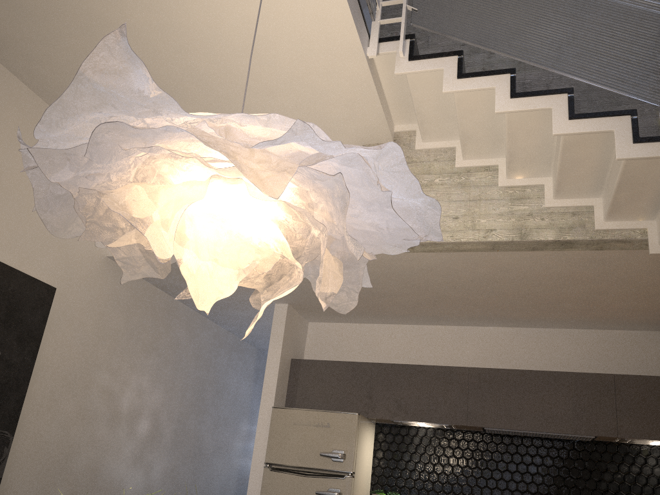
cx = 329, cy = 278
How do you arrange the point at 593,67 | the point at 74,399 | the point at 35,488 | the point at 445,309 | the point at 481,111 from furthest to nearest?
1. the point at 445,309
2. the point at 74,399
3. the point at 35,488
4. the point at 481,111
5. the point at 593,67

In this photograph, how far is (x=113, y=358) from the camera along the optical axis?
502 centimetres

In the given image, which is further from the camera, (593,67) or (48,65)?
(48,65)

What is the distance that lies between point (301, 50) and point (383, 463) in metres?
3.80

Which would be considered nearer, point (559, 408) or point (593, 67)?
point (593, 67)

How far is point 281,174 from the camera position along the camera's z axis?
4.01ft

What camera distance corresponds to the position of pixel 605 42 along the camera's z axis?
10.0 ft

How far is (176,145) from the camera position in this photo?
1.44m

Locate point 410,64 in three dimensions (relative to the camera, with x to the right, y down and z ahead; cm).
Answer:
(48, -129, 344)

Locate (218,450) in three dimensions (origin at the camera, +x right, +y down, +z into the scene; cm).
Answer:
(-133, 205, 682)

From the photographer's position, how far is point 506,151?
11.7 ft

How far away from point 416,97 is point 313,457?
3.09 m

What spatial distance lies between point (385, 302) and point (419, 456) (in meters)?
1.50

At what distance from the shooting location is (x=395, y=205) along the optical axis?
1.58m

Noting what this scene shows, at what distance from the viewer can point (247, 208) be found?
1506 millimetres

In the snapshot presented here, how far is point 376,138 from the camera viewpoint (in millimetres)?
4254

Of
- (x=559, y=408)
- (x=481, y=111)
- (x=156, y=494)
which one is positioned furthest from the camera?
(x=156, y=494)

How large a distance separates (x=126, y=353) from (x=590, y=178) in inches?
159

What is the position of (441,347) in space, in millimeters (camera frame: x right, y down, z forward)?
(1113, 682, 5712)

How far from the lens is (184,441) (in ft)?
20.0

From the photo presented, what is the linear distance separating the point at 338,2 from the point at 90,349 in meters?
3.35

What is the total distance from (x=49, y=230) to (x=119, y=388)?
3782 mm

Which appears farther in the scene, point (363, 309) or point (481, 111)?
point (363, 309)
